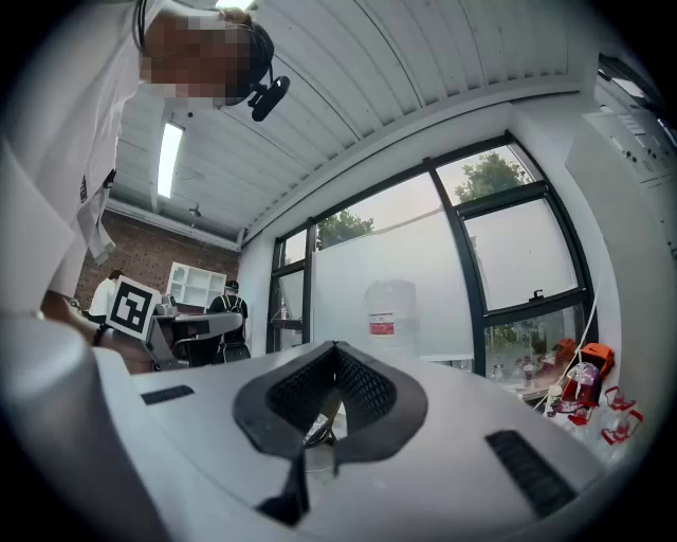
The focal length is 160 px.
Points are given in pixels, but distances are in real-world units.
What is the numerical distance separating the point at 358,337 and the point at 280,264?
1895mm

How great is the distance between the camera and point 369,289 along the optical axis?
2.578 ft

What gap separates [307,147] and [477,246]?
6.228 feet

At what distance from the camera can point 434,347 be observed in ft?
3.385

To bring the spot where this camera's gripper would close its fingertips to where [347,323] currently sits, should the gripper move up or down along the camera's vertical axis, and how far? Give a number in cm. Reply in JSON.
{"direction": "down", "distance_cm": 53.9}

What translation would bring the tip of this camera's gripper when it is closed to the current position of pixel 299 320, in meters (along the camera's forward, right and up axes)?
(1.908, -0.513, -0.666)

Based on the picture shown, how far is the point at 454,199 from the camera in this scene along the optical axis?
1165mm

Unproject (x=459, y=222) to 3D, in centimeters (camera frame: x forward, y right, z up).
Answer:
(104.2, 93.1, 33.3)

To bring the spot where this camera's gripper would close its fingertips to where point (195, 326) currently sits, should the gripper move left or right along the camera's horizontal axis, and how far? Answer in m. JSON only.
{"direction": "left", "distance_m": 0.187}

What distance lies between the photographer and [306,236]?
2257 millimetres

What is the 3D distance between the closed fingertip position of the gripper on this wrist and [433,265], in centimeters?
133.3

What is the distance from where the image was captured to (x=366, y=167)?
151.9cm

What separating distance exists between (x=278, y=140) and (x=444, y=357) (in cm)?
252.6

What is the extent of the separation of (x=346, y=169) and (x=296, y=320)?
1945 millimetres

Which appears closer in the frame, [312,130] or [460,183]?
[460,183]

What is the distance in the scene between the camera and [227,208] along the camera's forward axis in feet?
7.686

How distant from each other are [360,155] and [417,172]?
616mm

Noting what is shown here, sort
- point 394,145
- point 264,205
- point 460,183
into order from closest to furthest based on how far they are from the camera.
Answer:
point 460,183 < point 394,145 < point 264,205

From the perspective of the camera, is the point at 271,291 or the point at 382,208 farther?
the point at 271,291

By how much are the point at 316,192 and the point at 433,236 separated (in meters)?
1.460

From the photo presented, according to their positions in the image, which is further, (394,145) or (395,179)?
(395,179)

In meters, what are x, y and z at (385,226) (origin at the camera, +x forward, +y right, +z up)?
(1.570, 0.474, 0.408)

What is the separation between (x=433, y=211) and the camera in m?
1.275

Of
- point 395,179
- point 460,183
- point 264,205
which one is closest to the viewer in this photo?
point 460,183

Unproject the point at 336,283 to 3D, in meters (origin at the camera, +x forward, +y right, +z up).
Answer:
(1.799, -0.026, -0.197)

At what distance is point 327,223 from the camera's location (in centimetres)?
217.0

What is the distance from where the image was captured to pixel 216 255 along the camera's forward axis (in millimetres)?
2854
